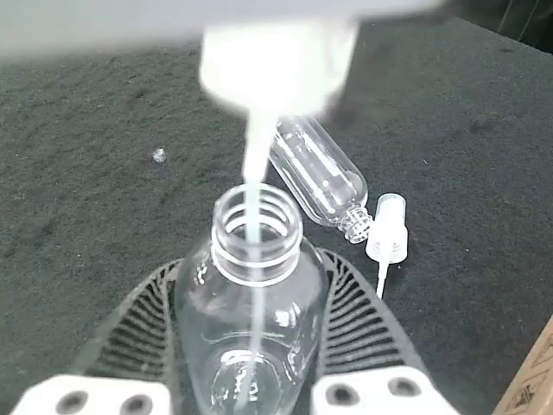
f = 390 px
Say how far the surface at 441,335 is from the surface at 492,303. 0.04 metres
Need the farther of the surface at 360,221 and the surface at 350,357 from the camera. The surface at 360,221
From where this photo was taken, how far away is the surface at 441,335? 0.21 metres
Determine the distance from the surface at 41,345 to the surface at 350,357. 0.19 metres
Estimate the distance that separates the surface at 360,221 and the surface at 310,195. 0.04 metres
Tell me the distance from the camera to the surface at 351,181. 0.23 metres
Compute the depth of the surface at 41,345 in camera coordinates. 0.21 metres
